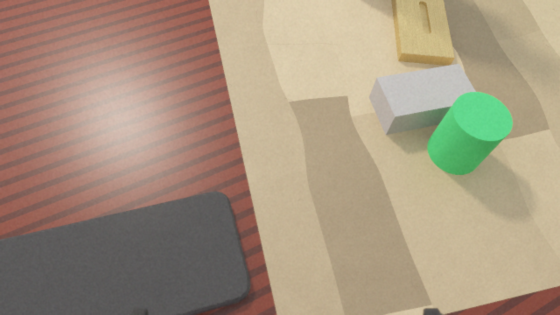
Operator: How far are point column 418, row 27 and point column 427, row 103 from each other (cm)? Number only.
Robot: 10.0
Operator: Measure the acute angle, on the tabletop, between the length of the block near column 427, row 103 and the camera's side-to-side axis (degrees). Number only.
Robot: 15
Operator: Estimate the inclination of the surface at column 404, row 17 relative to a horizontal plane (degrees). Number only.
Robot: 0
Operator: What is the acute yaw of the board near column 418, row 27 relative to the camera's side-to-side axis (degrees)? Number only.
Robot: 87
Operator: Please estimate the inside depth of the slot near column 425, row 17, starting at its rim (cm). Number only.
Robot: 0.3
